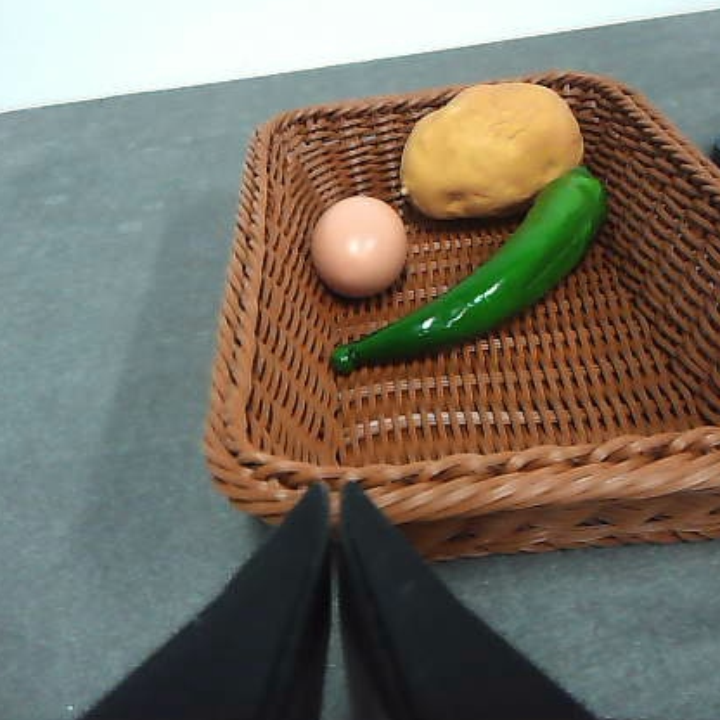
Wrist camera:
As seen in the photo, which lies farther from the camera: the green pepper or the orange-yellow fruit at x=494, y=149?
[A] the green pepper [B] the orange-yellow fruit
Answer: B
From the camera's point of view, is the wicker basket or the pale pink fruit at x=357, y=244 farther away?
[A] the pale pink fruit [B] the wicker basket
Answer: A
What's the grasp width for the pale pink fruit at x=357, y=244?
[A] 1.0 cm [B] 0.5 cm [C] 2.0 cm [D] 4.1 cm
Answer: D
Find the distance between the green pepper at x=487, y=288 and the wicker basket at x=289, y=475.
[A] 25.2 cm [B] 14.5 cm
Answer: B
